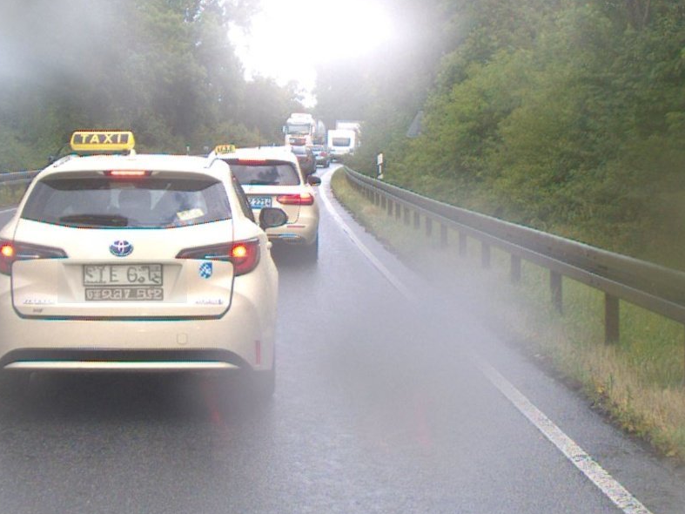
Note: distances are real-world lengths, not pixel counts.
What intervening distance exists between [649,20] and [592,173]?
437 centimetres

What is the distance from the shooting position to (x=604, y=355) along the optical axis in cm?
998

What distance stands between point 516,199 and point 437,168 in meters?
9.65

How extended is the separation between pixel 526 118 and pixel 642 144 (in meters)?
5.78

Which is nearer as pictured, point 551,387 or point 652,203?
point 551,387

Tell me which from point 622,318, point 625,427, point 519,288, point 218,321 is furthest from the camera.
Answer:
point 519,288

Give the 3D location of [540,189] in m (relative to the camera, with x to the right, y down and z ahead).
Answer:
(3.71, -1.22, 26.63)

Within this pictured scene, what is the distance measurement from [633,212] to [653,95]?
5.88 ft

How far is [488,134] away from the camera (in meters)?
35.3

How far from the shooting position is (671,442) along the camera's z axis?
724 centimetres

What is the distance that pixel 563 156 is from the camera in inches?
1107

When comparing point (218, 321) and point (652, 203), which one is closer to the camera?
point (218, 321)

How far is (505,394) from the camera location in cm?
909

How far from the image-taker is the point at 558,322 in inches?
463

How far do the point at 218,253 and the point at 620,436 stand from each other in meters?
2.35

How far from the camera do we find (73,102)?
65.0m

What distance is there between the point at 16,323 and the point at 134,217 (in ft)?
3.49

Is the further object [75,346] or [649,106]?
[649,106]

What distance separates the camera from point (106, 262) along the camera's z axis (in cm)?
761

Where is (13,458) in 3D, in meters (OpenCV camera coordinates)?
(-1.78, 1.03, 7.62)

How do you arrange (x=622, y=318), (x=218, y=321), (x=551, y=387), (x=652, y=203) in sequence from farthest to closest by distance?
(x=652, y=203) → (x=622, y=318) → (x=551, y=387) → (x=218, y=321)

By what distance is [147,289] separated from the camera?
7701mm

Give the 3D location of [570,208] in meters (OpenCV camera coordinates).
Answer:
(4.02, -0.83, 25.05)
